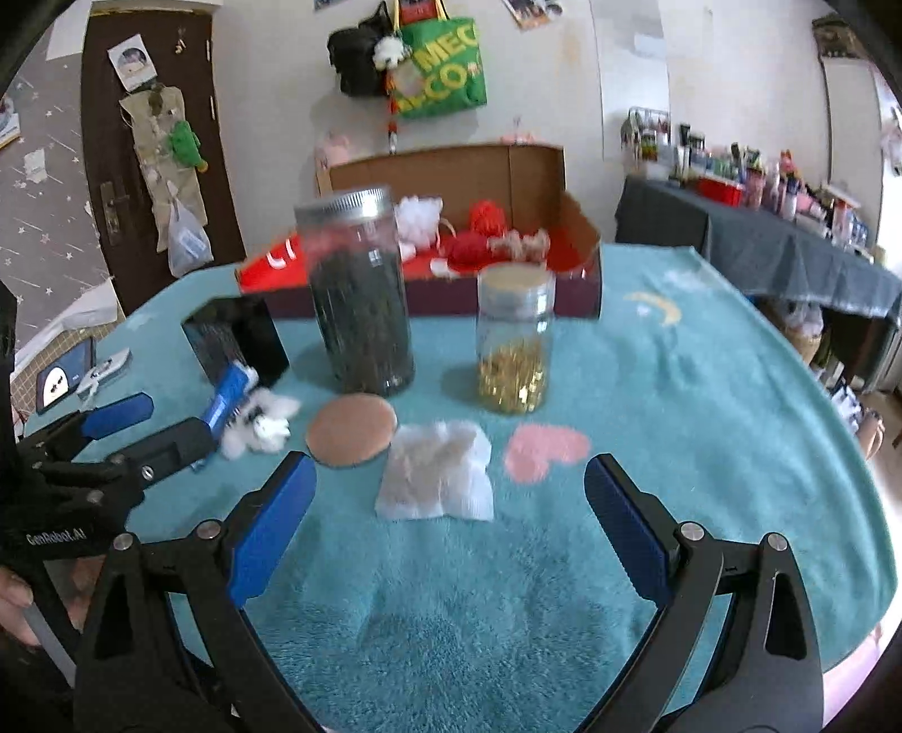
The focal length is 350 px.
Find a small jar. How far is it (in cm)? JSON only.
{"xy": [514, 319], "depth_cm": 16.8}
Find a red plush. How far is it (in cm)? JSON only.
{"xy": [486, 217], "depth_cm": 42.2}
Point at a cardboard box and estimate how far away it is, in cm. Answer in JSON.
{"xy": [521, 176], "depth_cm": 43.9}
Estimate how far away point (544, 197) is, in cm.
45.0
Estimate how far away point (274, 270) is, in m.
0.378
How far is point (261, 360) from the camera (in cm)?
23.2
